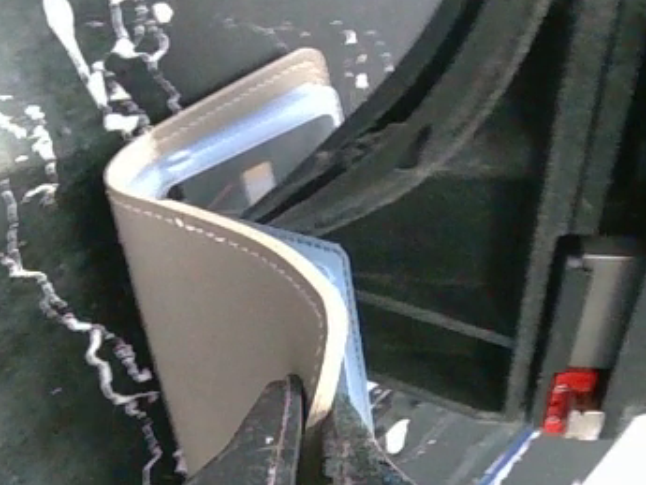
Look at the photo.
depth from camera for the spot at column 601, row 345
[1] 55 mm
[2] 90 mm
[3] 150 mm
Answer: [3] 150 mm
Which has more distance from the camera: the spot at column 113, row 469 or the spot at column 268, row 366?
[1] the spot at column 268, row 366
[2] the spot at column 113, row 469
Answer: [2] the spot at column 113, row 469
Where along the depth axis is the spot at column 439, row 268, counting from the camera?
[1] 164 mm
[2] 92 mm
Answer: [1] 164 mm
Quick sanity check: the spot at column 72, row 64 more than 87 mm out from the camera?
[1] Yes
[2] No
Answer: [1] Yes
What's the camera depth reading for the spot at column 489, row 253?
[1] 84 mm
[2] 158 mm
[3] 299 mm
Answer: [2] 158 mm
